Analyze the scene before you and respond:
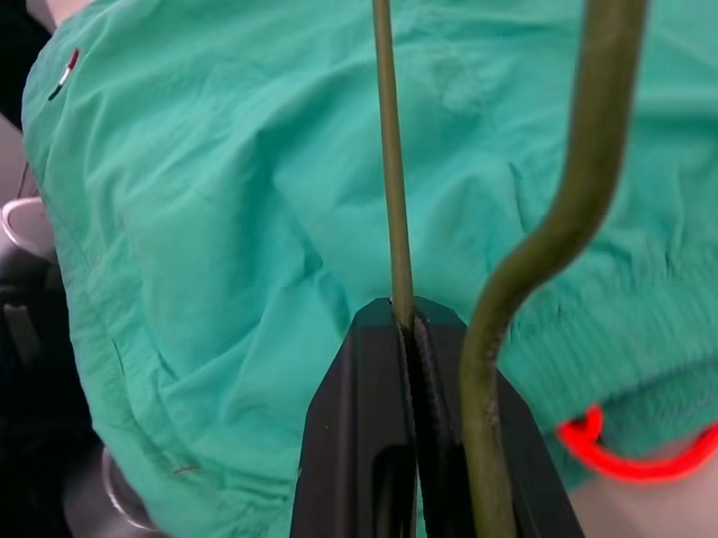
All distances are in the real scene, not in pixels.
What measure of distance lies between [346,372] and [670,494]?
4.65 inches

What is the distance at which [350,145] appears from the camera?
0.157m

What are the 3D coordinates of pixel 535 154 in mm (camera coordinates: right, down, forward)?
(59, -38, 145)

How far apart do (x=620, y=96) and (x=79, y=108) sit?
0.783 feet

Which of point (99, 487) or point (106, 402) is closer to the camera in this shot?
point (106, 402)

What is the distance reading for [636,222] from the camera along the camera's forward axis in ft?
0.428

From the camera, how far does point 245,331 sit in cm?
15.1

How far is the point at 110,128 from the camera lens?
19.9 cm

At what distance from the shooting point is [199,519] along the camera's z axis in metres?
0.133

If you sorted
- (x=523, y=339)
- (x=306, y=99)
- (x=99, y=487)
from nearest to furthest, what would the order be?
(x=523, y=339), (x=306, y=99), (x=99, y=487)

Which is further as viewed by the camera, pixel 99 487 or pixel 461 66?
pixel 99 487

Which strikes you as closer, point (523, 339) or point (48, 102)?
point (523, 339)

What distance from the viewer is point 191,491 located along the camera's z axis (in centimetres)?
13.6

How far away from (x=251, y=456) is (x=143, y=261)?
8.8 centimetres

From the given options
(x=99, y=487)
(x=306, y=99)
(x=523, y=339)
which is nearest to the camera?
(x=523, y=339)

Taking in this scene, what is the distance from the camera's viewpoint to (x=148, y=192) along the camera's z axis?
17.9cm

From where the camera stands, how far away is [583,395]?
121mm

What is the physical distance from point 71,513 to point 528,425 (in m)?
0.315

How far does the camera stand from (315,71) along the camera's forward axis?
0.572 feet

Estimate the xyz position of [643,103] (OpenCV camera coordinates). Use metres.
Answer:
(0.095, -0.056, 0.147)

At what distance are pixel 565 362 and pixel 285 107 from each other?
131mm

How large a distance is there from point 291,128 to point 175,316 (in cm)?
8.1

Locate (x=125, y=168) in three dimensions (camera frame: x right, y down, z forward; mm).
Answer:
(-100, -44, 189)
